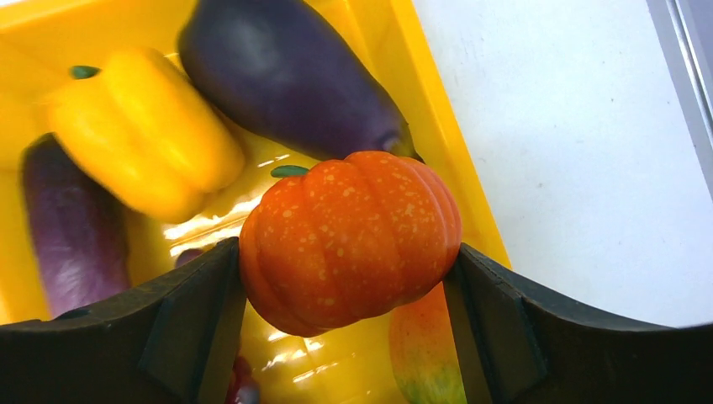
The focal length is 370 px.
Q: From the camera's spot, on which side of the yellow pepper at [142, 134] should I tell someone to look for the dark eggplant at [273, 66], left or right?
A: right
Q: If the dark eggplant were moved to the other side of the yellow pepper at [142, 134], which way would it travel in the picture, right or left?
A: left
